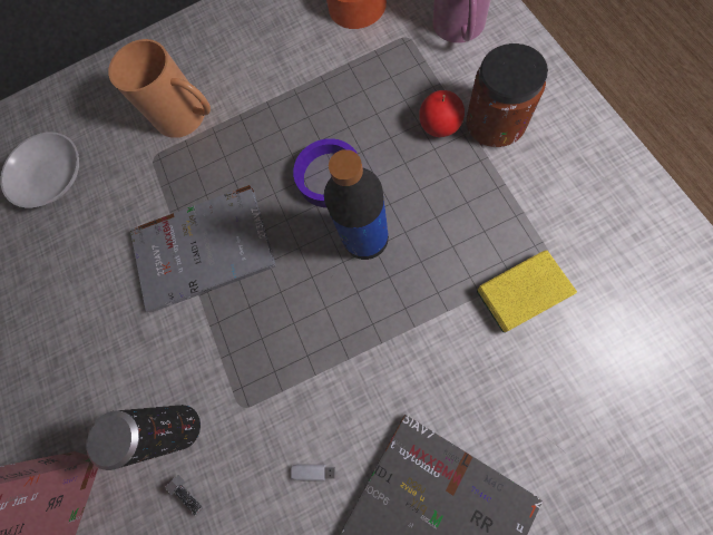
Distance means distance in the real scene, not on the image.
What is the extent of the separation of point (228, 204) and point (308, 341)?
0.223 m

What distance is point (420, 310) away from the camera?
0.529 meters

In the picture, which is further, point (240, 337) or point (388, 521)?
point (240, 337)

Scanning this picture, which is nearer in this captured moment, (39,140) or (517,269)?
(517,269)

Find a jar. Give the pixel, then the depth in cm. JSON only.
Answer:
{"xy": [506, 94], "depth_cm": 47.8}

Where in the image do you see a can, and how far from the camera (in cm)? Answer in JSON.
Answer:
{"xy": [140, 435], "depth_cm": 40.3}

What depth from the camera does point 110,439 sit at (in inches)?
15.63

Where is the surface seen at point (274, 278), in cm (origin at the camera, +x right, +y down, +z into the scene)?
(-11.0, 1.4, 56.4)

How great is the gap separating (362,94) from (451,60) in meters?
0.141

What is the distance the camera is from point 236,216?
0.581m

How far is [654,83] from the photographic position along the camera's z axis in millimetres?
1404

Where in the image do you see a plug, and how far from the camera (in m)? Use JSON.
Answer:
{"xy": [312, 473], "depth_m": 0.485}

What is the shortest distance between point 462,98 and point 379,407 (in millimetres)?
441

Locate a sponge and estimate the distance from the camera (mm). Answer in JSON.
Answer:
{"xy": [526, 291], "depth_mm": 496}

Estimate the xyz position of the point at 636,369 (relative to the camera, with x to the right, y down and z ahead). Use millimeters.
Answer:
(322, 117, 483)

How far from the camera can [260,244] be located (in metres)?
0.566

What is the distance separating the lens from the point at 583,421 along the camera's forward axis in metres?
0.475

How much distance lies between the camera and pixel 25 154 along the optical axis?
0.649 metres

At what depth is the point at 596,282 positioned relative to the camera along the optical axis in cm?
51.4

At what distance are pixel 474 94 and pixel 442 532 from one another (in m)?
0.505

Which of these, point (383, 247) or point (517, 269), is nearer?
point (517, 269)
